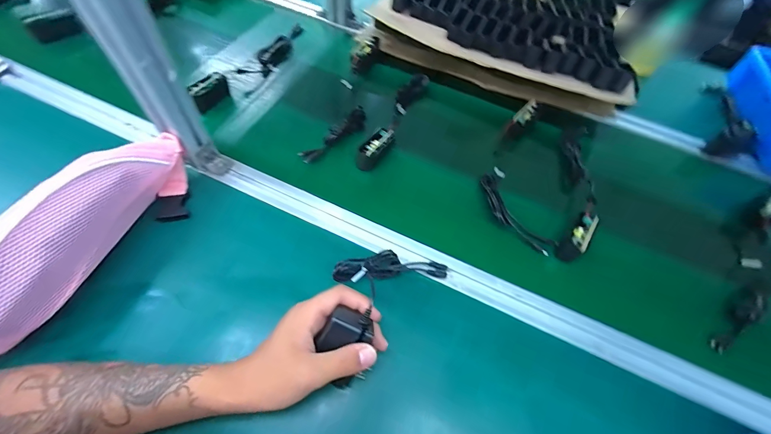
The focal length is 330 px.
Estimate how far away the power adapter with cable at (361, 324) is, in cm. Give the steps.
Opposite edges: (440, 263), (332, 384)
True span ≈ 17.4 cm
Apparent span = √((440 - 332)² + (384 - 263)²) = 162 px
Distance from the camera = focal length × true span / apparent span = 330 × 17.4 / 162 = 35.4 cm
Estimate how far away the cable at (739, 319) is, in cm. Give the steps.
Opposite edges: (708, 343), (770, 287)
True span ≈ 10.6 cm
Apparent span = √((770 - 708)² + (343 - 287)²) = 84 px
Distance from the camera = focal length × true span / apparent span = 330 × 10.6 / 84 = 41.6 cm
